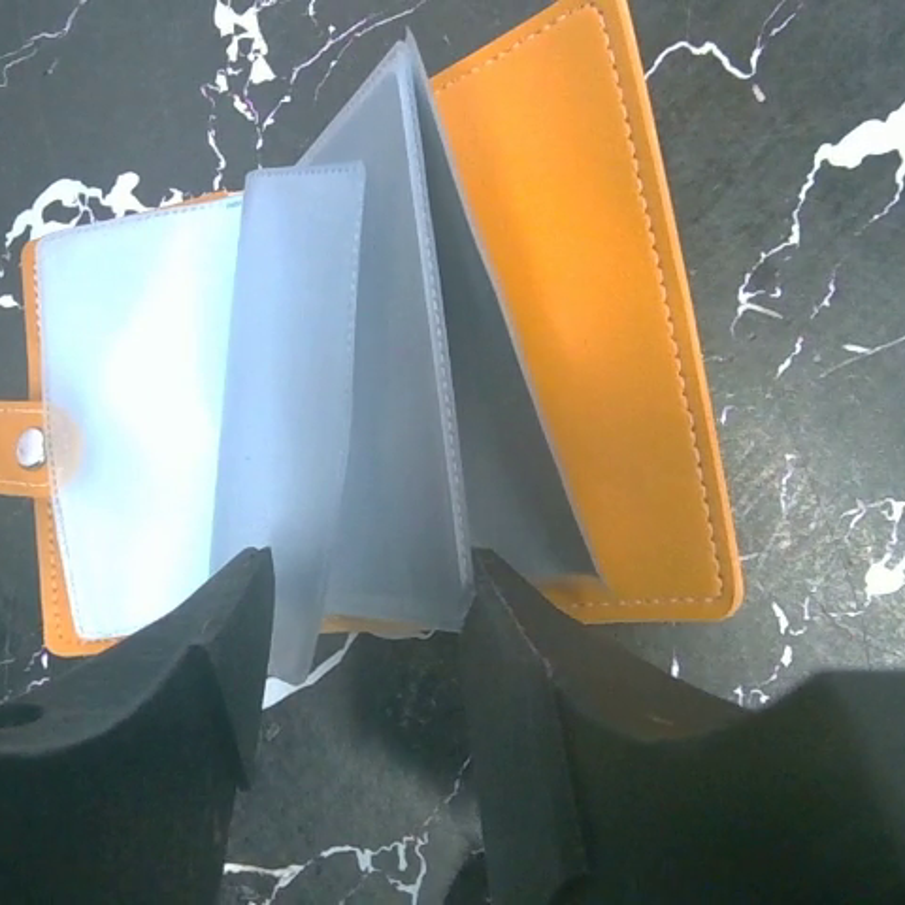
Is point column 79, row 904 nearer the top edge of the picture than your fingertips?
no
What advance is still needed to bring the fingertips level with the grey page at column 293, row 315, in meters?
0.040 m
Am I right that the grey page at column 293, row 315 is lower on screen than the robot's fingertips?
no
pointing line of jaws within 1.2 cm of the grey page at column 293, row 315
no
